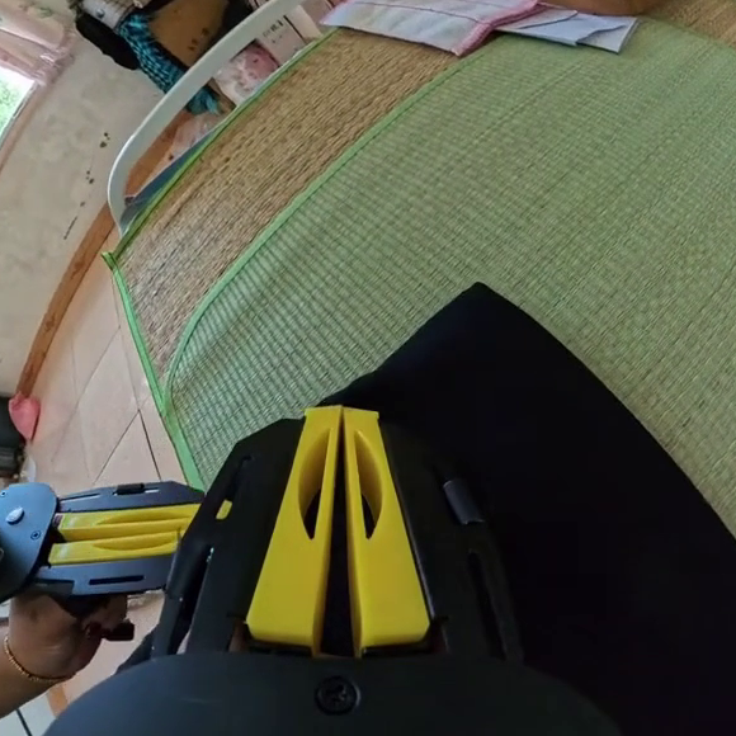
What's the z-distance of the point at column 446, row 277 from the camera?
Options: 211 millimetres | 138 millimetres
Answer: 211 millimetres
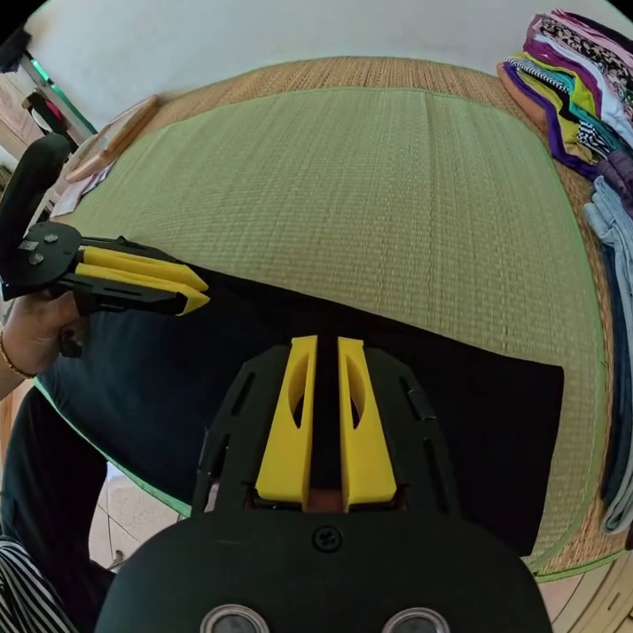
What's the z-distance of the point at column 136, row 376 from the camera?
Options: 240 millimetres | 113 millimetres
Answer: 240 millimetres
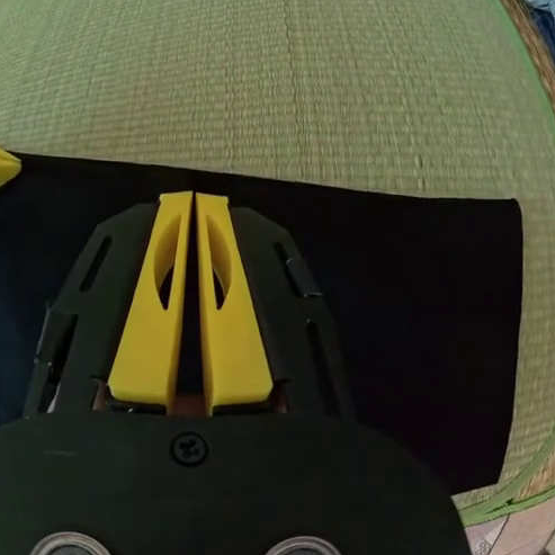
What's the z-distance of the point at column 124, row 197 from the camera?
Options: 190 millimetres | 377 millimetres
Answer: 190 millimetres
